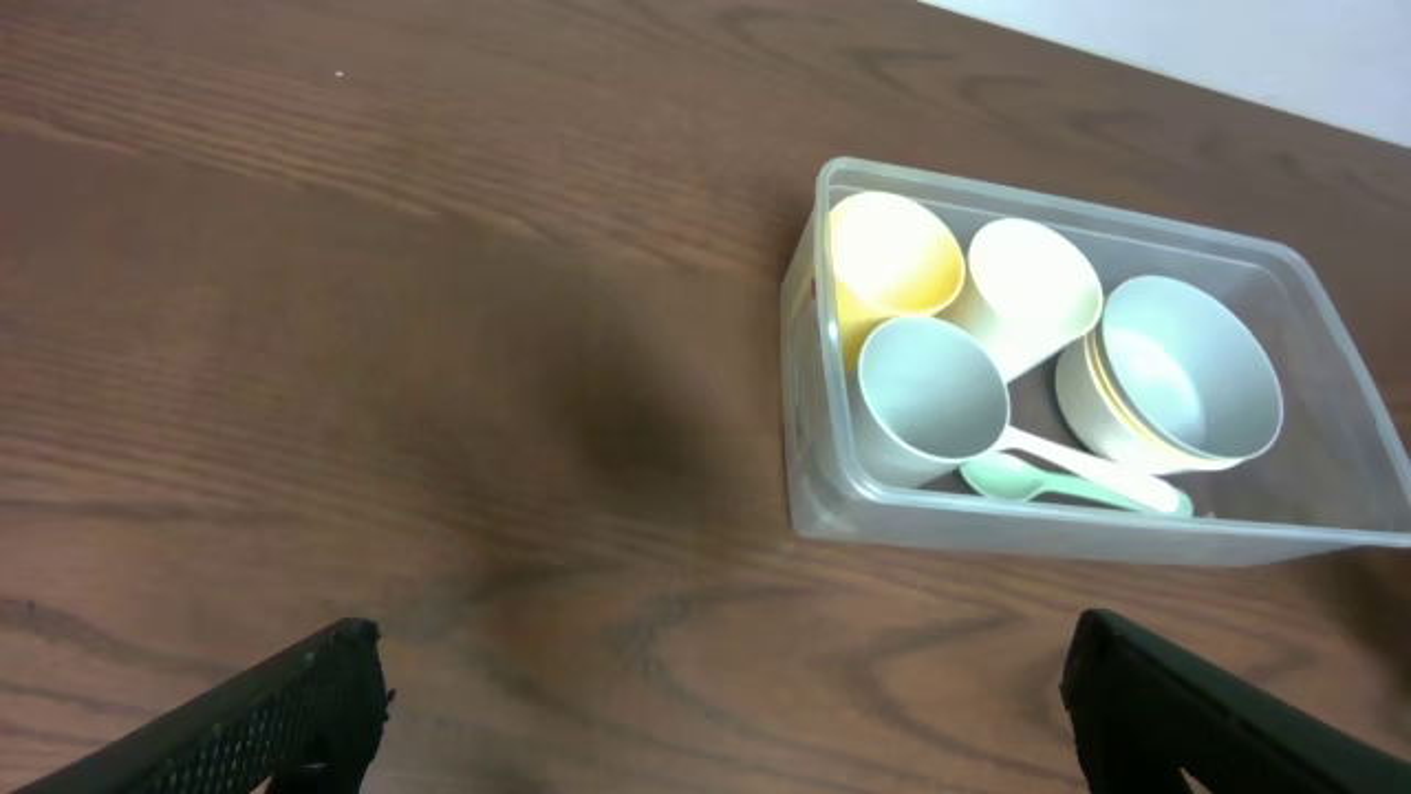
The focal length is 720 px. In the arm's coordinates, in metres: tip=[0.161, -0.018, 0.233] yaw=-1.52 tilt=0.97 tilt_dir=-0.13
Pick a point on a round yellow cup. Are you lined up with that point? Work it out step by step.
Round yellow cup: at (894, 245)
Where the gripper would land if lowered vertically: (561, 737)
Error right in the image ≈ 0.150 m
Error up in the image ≈ 0.246 m
Image right, in the arm's axes = (cos(yaw), sin(yaw)) = (cos(-1.52), sin(-1.52)) = (0.051, -0.999)
Image up, in the arm's axes = (-sin(yaw), cos(yaw)) = (0.999, 0.051)
Move = error right × image right + error up × image up = 0.150 × (0.051, -0.999) + 0.246 × (0.999, 0.051) = (0.253, -0.137) m
Target = tip + move = (0.161, -0.018) + (0.253, -0.137) = (0.414, -0.155) m
Length of the move = √(0.253² + (-0.137)²) = 0.288 m
Lined up (within 0.02 m)? 0.288 ≥ 0.02, so no
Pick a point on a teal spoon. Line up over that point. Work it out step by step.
Teal spoon: at (1002, 477)
Where the gripper would land if lowered vertically: (561, 737)
Error right in the image ≈ 0.234 m
Error up in the image ≈ 0.140 m
Image right, in the arm's axes = (cos(yaw), sin(yaw)) = (cos(-1.52), sin(-1.52)) = (0.051, -0.999)
Image up, in the arm's axes = (-sin(yaw), cos(yaw)) = (0.999, 0.051)
Move = error right × image right + error up × image up = 0.234 × (0.051, -0.999) + 0.140 × (0.999, 0.051) = (0.152, -0.227) m
Target = tip + move = (0.161, -0.018) + (0.152, -0.227) = (0.313, -0.245) m
Length of the move = √(0.152² + (-0.227)²) = 0.273 m
Lined up before the move (within 0.02 m)? 0.273 ≥ 0.02, so no
